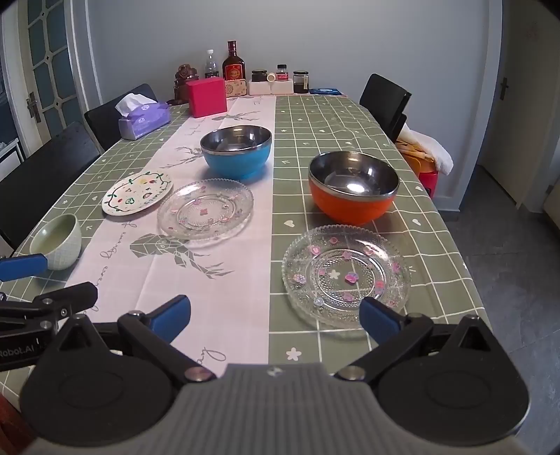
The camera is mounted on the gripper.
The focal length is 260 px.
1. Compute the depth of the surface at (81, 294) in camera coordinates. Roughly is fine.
It's 14 centimeters away.
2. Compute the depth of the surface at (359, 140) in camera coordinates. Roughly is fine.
It's 59 centimeters away.
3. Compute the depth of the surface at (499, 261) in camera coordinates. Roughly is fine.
It's 121 centimeters away.
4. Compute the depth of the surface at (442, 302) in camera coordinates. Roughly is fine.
It's 26 centimeters away.
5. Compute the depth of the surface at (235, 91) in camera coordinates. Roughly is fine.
It's 98 centimeters away.
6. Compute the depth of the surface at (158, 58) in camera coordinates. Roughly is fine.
It's 94 centimeters away.
